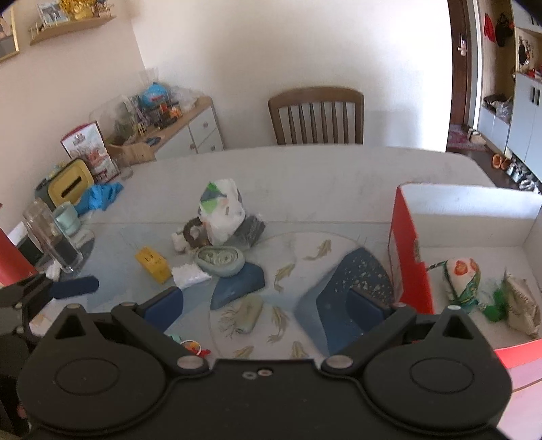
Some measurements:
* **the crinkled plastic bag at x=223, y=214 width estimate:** 7 centimeters.
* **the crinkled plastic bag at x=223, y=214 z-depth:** 38 centimeters.
